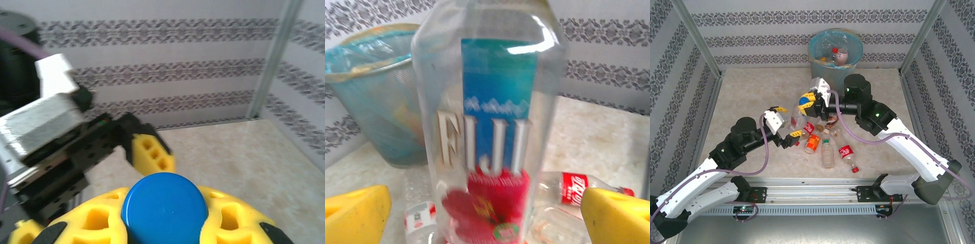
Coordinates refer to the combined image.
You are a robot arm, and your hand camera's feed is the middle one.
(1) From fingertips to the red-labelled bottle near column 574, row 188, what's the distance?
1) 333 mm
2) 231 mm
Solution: 1
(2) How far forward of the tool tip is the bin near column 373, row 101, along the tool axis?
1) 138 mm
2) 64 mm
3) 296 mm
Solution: 3
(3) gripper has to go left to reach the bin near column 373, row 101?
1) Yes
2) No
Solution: 1
